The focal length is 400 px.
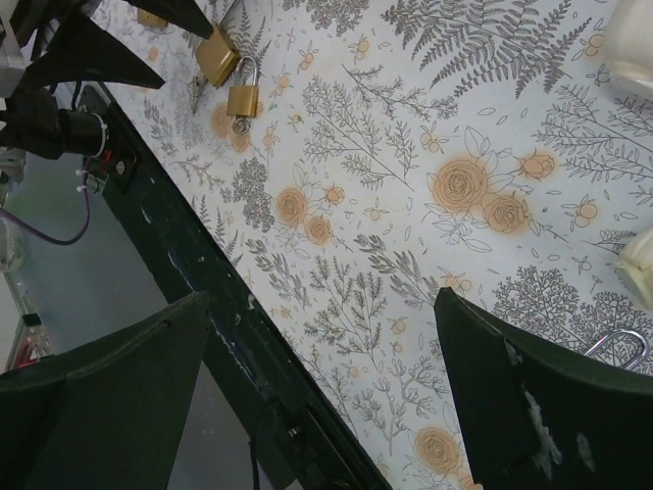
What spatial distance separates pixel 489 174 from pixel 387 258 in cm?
10.8

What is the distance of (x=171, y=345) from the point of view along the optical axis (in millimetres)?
113

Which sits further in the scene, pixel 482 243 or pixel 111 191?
pixel 111 191

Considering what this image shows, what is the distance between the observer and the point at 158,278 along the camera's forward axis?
55.6 cm

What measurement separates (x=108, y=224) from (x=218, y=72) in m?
0.334

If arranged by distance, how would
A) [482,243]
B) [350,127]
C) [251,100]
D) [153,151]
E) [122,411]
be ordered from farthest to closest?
[153,151] > [251,100] > [350,127] > [482,243] > [122,411]

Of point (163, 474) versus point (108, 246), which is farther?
point (108, 246)

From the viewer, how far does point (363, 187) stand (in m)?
0.361

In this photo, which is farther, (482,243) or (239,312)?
(239,312)

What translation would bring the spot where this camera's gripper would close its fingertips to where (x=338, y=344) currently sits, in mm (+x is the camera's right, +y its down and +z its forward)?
(12, 72, 237)

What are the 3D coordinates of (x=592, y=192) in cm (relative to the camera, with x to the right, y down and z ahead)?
(17.5, -3.8, 26.2)

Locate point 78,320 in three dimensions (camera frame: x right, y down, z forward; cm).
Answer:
(-44.9, 12.7, 71.6)

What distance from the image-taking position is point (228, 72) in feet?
1.463

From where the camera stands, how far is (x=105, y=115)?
605 mm

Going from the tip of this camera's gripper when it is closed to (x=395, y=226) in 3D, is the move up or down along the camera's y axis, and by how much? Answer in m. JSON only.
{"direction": "up", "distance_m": 0.039}

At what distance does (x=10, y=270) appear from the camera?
85.5 centimetres

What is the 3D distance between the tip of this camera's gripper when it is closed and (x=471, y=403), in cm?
6.1

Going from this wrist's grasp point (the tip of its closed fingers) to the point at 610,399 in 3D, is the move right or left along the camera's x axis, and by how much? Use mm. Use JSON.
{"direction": "right", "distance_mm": 43}

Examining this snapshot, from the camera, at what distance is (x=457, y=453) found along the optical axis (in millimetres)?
324

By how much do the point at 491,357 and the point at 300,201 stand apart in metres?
0.320

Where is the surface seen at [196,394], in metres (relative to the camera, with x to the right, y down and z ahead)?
(-0.171, 0.190, 0.523)

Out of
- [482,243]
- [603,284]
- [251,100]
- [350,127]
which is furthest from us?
[251,100]

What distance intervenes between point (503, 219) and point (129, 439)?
0.909ft

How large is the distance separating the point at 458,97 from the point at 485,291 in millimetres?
151

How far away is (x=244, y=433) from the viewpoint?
0.473 meters

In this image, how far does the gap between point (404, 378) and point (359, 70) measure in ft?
0.900

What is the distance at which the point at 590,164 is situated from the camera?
26.2cm
